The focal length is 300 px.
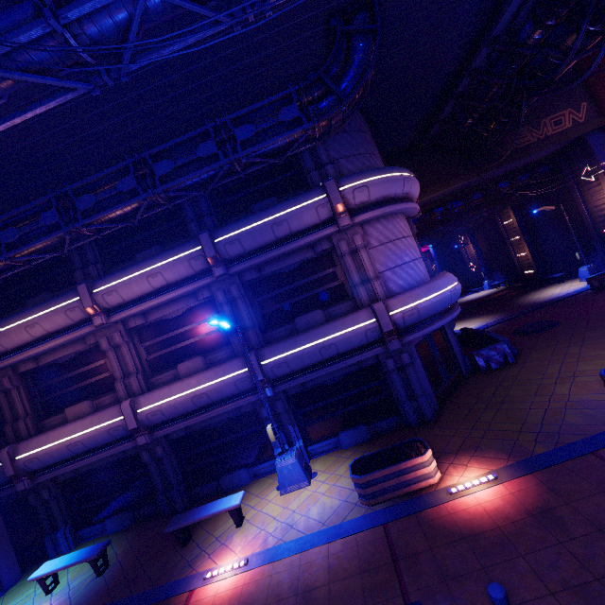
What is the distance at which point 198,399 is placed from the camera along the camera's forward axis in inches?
429

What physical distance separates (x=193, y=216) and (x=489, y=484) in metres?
12.5

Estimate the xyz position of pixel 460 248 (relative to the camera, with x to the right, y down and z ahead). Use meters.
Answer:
(20.50, -7.04, 39.16)

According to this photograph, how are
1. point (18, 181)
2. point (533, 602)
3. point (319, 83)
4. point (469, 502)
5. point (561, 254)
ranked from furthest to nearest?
point (561, 254) > point (18, 181) > point (319, 83) > point (469, 502) > point (533, 602)

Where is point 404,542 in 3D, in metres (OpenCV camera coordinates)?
(2.18, 5.14, 6.48)

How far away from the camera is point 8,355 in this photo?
38.8ft

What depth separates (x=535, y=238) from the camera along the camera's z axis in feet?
88.6

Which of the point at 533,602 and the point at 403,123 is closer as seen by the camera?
the point at 533,602

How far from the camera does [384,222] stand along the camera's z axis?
11.9m

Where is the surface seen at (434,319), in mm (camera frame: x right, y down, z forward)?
(4911, 616, 11266)

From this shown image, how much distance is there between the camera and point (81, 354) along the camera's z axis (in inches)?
493

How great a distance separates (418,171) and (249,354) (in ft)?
52.8

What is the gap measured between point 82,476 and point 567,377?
18.8 m

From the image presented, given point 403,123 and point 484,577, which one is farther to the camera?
point 403,123

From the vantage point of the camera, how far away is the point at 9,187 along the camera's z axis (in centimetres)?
991

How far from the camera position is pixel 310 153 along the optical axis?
11.6 m

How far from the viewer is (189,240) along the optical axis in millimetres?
11234

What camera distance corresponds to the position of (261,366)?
10.7 m

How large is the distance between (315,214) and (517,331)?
1368 cm

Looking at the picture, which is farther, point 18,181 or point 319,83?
point 18,181

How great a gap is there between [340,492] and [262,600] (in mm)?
3321

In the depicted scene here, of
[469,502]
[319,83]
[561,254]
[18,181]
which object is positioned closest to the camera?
[469,502]

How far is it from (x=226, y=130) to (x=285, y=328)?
6820 mm
